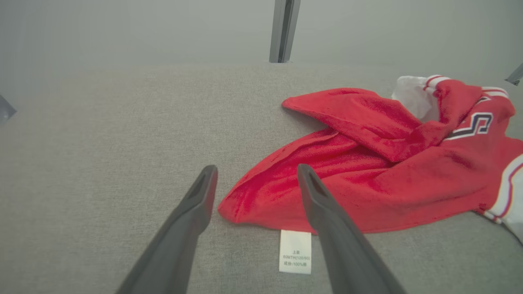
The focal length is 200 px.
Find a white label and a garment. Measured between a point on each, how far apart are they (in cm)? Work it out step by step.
White label: at (295, 241), depth ≈ 16.9 cm
Garment: at (411, 170), depth ≈ 17.6 cm
Difference across the image ≈ 12.1 cm
Depth difference = 17.6 - 16.9 = 0.7 cm
Distance = √(difference across the image² + depth difference²) = √(12.1² + 0.7²) = 12.1 cm
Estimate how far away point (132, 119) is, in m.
0.25
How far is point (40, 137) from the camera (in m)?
0.23
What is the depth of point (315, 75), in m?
0.36
